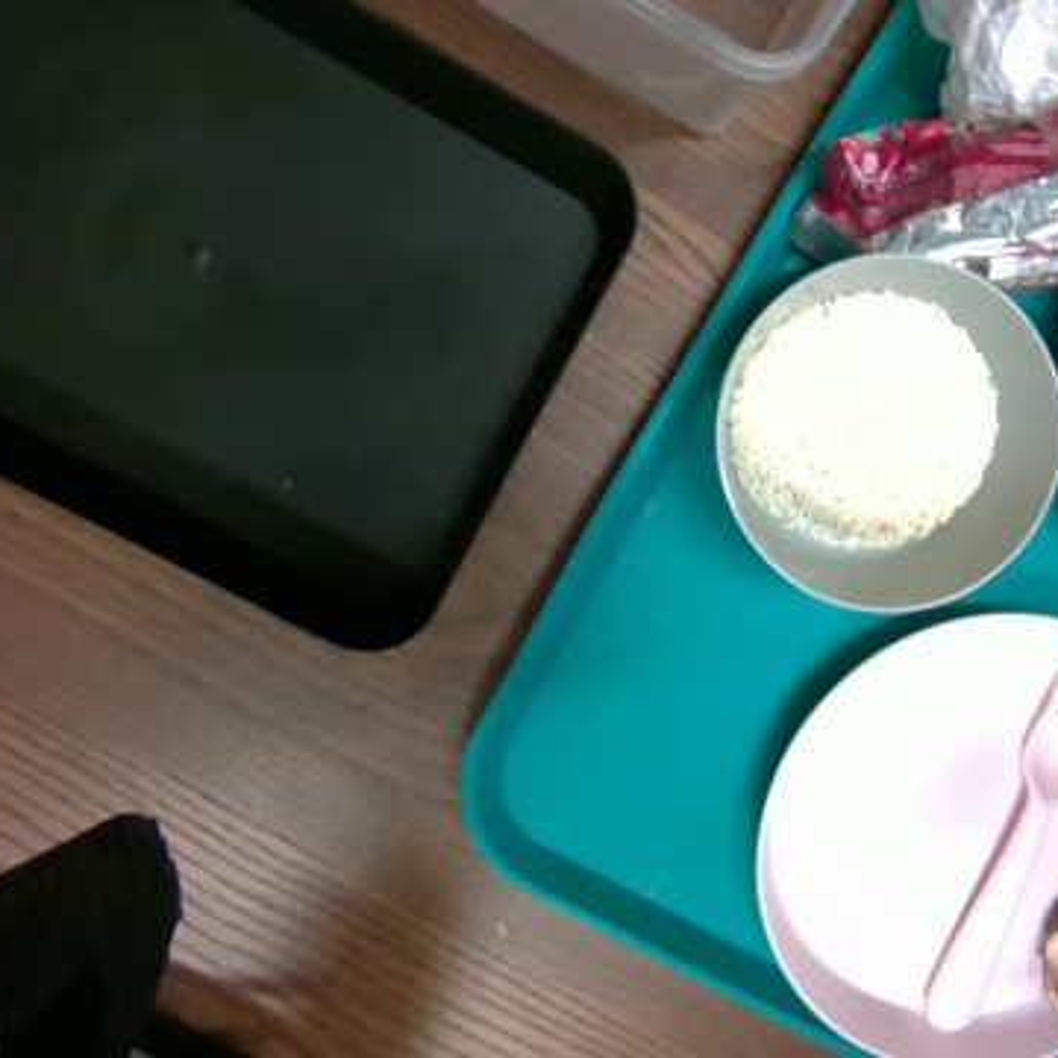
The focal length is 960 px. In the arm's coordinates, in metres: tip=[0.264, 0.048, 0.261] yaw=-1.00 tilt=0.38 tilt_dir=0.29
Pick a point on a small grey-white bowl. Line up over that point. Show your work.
Small grey-white bowl: at (915, 574)
Where the gripper would land: (547, 554)
Gap right in the picture: about 0.135 m
Gap up in the picture: about -0.006 m
Picture right, in the arm's axes = (cos(yaw), sin(yaw)) = (cos(-1.00), sin(-1.00)) = (0.540, -0.841)
Picture up, in the arm's axes = (-sin(yaw), cos(yaw)) = (0.841, 0.540)
Move = gap right * picture right + gap up * picture up = 0.135 * (0.540, -0.841) + (-0.006) * (0.841, 0.540) = (0.068, -0.117) m
Target = tip + move = (0.264, 0.048) + (0.068, -0.117) = (0.332, -0.069) m
Distance to move = sqrt(0.068^2 + (-0.117)^2) = 0.135 m
Already lined up (within 0.02 m)? 0.135 >= 0.02, so no
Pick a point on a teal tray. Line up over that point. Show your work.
Teal tray: at (680, 659)
Where the gripper would land: (547, 554)
Gap right in the picture: about 0.051 m
Gap up in the picture: about -0.041 m
Picture right, in the arm's axes = (cos(yaw), sin(yaw)) = (cos(-1.00), sin(-1.00)) = (0.540, -0.841)
Picture up, in the arm's axes = (-sin(yaw), cos(yaw)) = (0.841, 0.540)
Move = gap right * picture right + gap up * picture up = 0.051 * (0.540, -0.841) + (-0.041) * (0.841, 0.540) = (-0.007, -0.065) m
Target = tip + move = (0.264, 0.048) + (-0.007, -0.065) = (0.257, -0.017) m
Distance to move = sqrt((-0.007)^2 + (-0.065)^2) = 0.065 m
Already lined up (within 0.02 m)? 0.065 >= 0.02, so no
